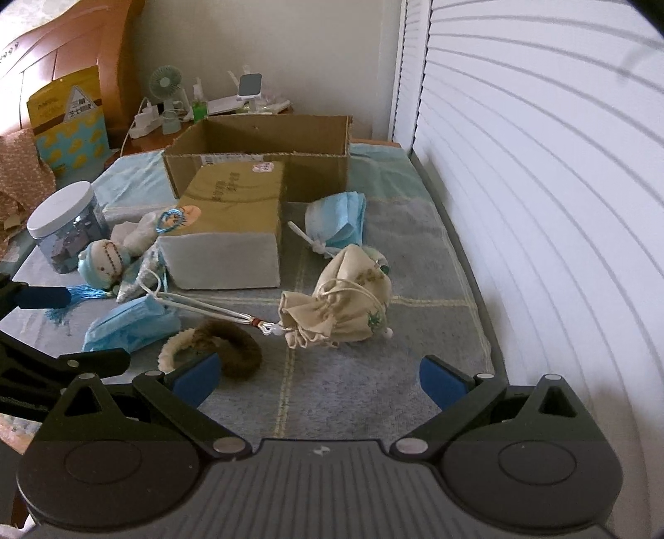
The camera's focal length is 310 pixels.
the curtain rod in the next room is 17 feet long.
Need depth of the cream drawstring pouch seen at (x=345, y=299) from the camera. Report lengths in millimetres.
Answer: 183
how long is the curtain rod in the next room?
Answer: 17 feet
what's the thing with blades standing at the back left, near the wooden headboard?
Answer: a small fan
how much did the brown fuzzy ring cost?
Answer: can't tell from the photo
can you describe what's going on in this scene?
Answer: a gripper with dark jaws and blue pads is reaching over a surface covered with a grey and pale blue cloth. on it are cardboard boxes, blue face masks, a drawstring pouch, a lidded jar and some fuzzy rings. a wooden headboard and a small fan are in the back left, and a white slatted panel runs along the right.
